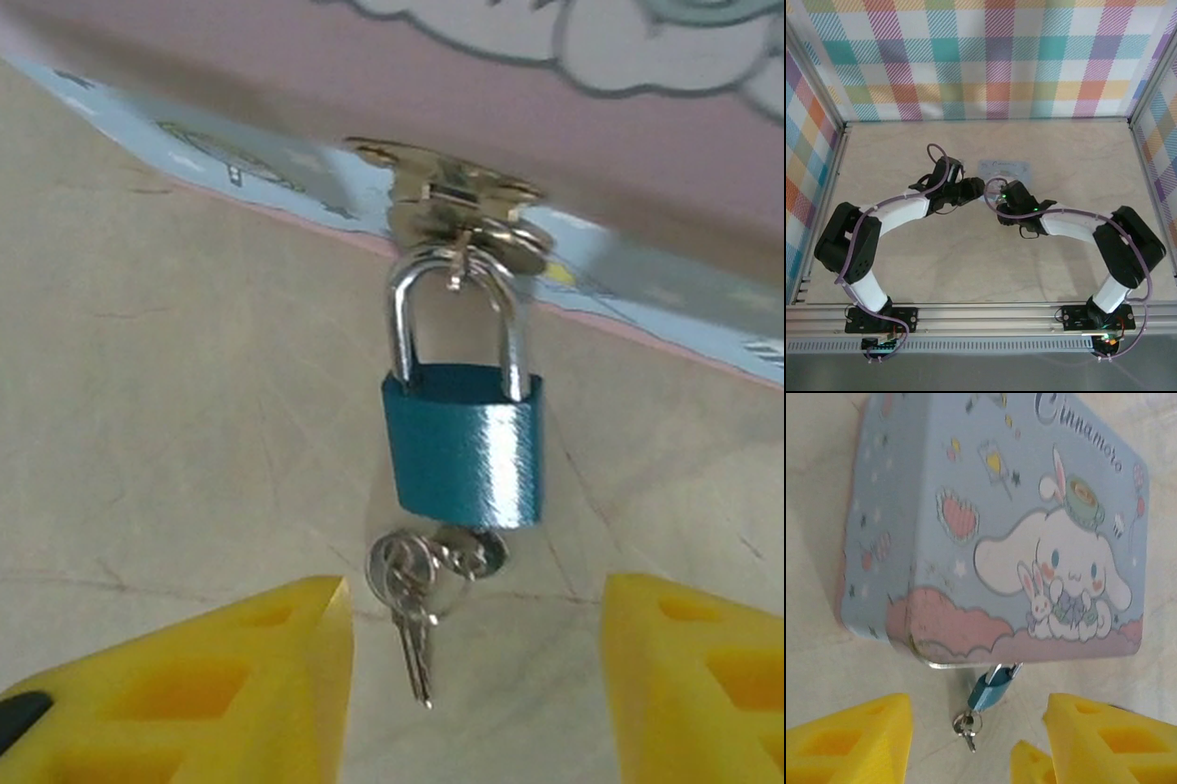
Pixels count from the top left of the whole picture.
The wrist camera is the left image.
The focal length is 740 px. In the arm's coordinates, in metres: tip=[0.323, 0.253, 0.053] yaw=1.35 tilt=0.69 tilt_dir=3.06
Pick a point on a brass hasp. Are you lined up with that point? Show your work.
Brass hasp: at (451, 194)
Where the gripper would land if lowered straight down: (499, 581)
Gap right in the image ≈ 0.000 m
Gap up in the image ≈ 0.048 m
Image right, in the arm's axes = (cos(yaw), sin(yaw)) = (cos(1.35), sin(1.35)) = (0.219, 0.976)
Image up, in the arm's axes = (-sin(yaw), cos(yaw)) = (-0.976, 0.219)
Move = gap right · image right + gap up · image up = 0.000 · (0.219, 0.976) + 0.048 · (-0.976, 0.219) = (-0.047, 0.011) m
Goal = tip + move = (0.323, 0.253) + (-0.047, 0.011) = (0.276, 0.264) m
Distance to move = √((-0.047)² + 0.011²) = 0.048 m
Lined up (within 0.02 m)? 0.048 ≥ 0.02, so no
